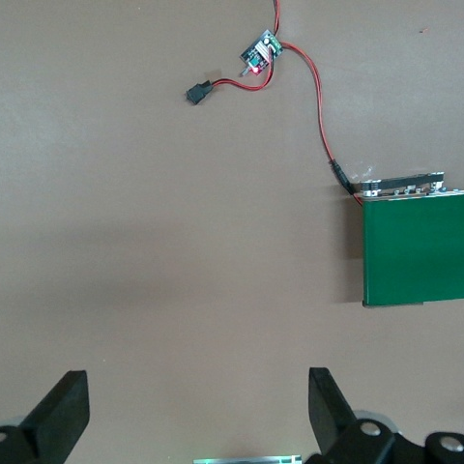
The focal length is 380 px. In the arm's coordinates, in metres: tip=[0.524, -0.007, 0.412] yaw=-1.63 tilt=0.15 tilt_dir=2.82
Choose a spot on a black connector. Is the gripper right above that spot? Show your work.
Black connector: at (198, 91)
Where the gripper would land: (228, 212)
Error right in the image: about -0.038 m
Error up in the image: about 0.175 m
Image right, in the arm's axes = (cos(yaw), sin(yaw)) = (cos(-1.63), sin(-1.63)) = (-0.059, -0.998)
Image up, in the arm's axes = (-sin(yaw), cos(yaw)) = (0.998, -0.059)
Move = error right * image right + error up * image up = -0.038 * (-0.059, -0.998) + 0.175 * (0.998, -0.059) = (0.177, 0.028) m
Goal = tip + move = (0.524, -0.007) + (0.177, 0.028) = (0.701, 0.021) m
Length of the move = sqrt(0.177^2 + 0.028^2) = 0.179 m
Lined up (within 0.02 m)? 0.179 >= 0.02, so no
